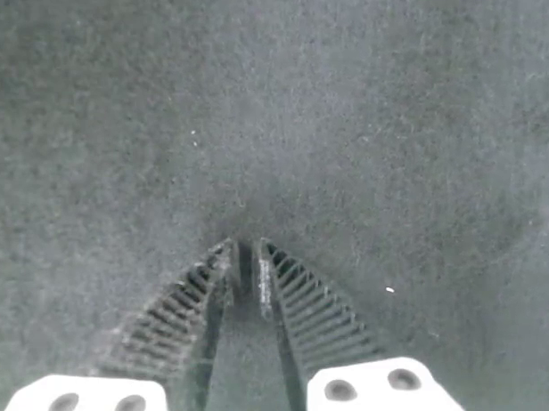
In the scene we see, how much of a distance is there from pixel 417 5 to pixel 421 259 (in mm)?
82

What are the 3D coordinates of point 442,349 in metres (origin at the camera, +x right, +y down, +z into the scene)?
(0.058, 0.050, 0.142)

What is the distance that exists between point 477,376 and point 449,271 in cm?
4.0

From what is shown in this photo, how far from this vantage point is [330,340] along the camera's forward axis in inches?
3.52

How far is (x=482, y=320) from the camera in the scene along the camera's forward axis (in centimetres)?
14.3

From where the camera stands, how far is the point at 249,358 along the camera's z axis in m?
0.13

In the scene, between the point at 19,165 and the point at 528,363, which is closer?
the point at 19,165

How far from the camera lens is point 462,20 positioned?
0.13 m

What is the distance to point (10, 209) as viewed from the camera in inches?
4.47

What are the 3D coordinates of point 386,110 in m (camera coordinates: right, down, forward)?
(0.036, -0.030, 0.130)

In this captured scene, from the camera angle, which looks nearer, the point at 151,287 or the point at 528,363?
the point at 151,287

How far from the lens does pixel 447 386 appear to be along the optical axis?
0.472 ft

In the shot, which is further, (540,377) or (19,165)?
(540,377)

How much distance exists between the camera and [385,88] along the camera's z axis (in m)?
0.13

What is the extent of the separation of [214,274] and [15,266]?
0.191 feet

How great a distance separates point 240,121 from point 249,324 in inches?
2.49

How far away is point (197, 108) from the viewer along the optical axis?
0.393 feet

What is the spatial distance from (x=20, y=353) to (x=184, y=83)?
92mm

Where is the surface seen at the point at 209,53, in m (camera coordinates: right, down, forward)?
(-0.019, -0.045, 0.119)

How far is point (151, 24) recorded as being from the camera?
0.378 ft

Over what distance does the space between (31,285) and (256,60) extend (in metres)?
0.09
